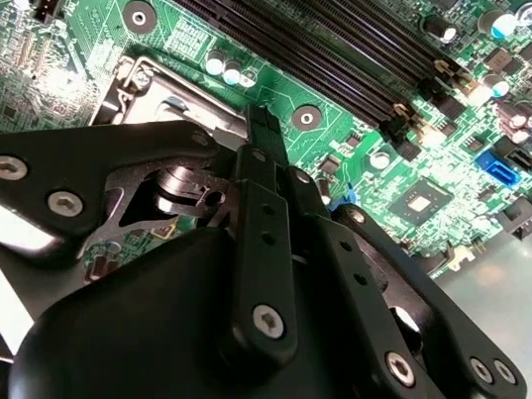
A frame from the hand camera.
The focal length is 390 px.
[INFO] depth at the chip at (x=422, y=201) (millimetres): 182
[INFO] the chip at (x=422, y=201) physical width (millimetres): 23
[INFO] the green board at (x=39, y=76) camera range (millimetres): 153
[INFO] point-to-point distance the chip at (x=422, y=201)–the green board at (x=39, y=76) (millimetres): 175
